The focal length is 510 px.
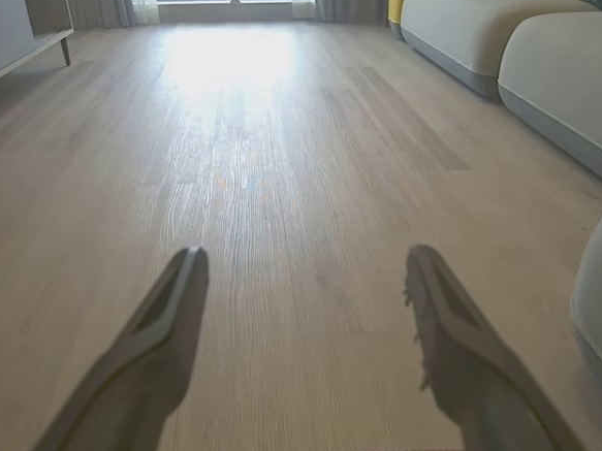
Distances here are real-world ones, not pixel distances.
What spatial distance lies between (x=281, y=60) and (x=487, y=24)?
1.01m

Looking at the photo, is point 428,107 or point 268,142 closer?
point 268,142

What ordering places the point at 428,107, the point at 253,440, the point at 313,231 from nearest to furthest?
the point at 253,440 → the point at 313,231 → the point at 428,107

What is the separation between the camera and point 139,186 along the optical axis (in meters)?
1.27

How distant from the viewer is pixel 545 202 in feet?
3.79

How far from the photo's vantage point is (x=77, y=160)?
140.0 centimetres

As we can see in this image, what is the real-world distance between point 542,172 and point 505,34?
2.009 feet

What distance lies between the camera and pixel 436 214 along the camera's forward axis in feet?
3.69

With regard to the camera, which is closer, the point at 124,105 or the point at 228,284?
the point at 228,284

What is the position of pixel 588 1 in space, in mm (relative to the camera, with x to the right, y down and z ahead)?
(964, -755, 1615)

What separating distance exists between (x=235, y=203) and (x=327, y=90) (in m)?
0.92

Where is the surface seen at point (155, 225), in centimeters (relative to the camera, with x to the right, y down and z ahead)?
(-31.6, -0.1, 111.2)

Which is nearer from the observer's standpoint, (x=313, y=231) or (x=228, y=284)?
(x=228, y=284)

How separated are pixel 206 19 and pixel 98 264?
8.616 ft

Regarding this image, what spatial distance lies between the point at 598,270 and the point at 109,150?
127.3cm

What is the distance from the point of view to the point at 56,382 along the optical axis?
0.75 meters

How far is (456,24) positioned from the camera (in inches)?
73.44

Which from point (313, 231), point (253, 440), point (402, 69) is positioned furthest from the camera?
point (402, 69)

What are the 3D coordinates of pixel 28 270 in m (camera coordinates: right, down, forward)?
(-0.519, 0.086, 0.984)

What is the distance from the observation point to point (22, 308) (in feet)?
2.93

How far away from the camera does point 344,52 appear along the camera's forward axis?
2.44 m

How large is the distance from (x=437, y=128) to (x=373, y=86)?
0.50 metres

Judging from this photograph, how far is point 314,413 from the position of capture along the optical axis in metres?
0.70
